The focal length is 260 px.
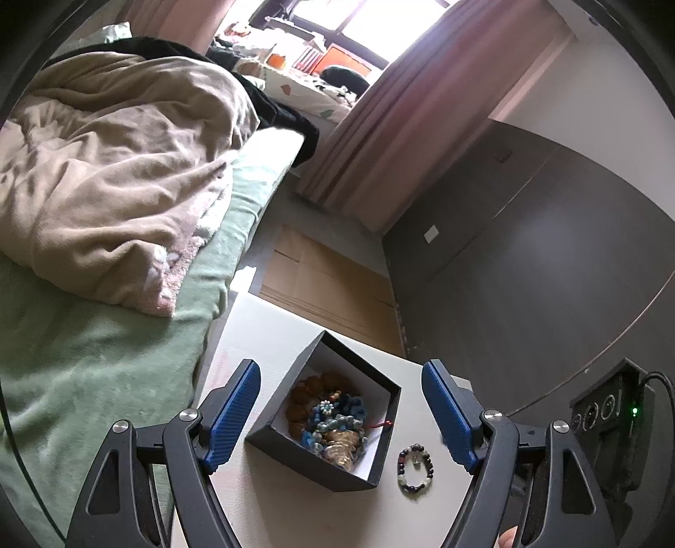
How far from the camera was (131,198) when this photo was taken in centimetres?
20.0

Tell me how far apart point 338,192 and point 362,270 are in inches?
20.48

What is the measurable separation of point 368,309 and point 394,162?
88.9 centimetres

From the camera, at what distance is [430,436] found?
30.8cm

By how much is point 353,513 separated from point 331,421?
10.7 cm

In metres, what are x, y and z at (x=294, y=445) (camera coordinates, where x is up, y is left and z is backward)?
(-0.107, 0.032, -0.158)

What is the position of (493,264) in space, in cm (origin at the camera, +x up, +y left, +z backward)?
(11.3, -60.8, -89.3)

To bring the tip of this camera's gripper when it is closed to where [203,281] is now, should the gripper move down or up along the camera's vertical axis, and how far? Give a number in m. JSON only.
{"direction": "up", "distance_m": 0.049}

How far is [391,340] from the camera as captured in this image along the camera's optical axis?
3.797ft

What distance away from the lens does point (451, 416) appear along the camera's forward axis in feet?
0.26

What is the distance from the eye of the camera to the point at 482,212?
1038 millimetres

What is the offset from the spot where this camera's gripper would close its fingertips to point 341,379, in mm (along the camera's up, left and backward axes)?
(-54, -2, -125)

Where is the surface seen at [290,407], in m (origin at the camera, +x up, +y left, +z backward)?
(-0.105, 0.046, -0.220)

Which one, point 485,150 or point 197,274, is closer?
point 197,274

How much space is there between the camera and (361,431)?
0.22 meters

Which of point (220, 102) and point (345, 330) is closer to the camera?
point (220, 102)

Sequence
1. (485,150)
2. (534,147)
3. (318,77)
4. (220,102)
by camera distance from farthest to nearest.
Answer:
1. (318,77)
2. (485,150)
3. (534,147)
4. (220,102)

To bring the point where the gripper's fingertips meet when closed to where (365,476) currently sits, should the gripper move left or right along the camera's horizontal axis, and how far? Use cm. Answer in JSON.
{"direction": "right", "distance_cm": 2.2}

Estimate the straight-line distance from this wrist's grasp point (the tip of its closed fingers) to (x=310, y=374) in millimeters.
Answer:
131

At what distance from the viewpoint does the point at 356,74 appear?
47.37 inches

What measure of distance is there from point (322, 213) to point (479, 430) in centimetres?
162.5

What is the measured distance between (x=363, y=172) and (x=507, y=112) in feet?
3.47

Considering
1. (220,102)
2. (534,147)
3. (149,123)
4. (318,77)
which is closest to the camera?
(149,123)

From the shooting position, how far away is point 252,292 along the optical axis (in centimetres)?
89.0

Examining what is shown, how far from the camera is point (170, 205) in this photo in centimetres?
26.7

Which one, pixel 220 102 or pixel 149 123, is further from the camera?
pixel 220 102

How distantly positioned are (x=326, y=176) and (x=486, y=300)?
109.2cm
